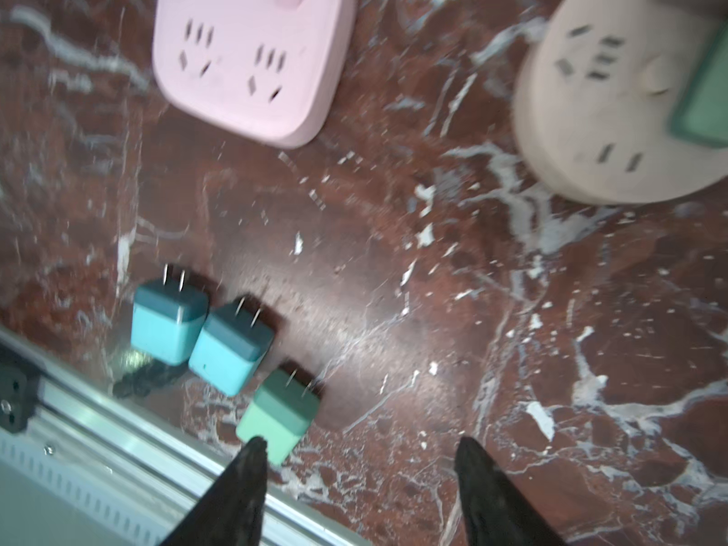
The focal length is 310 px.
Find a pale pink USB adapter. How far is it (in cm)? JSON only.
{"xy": [249, 59], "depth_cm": 16.0}
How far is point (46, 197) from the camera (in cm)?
23.9
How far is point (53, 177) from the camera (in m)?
0.234
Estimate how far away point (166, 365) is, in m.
0.221
